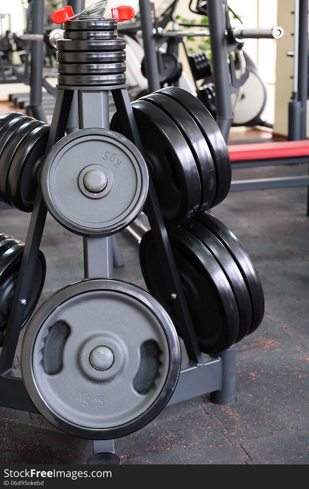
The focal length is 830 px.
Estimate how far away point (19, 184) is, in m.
1.975
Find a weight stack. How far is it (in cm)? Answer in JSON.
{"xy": [91, 53], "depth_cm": 179.9}
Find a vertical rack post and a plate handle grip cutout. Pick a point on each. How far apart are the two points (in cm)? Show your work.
Vertical rack post: pixel (97, 245), depth ≈ 182.8 cm
Plate handle grip cutout: pixel (54, 347), depth ≈ 182.6 cm
Difference in the image plane ≈ 24.4 cm
Depth difference = 182.8 - 182.6 = 0.2 cm
Straight-line distance = sqrt(difference in the image plane^2 + depth difference^2) = sqrt(24.4^2 + 0.2^2) = 24.4 cm
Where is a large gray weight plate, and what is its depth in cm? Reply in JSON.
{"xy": [100, 359], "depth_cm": 178.5}
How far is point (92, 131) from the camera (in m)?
1.788
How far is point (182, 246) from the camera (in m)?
2.036
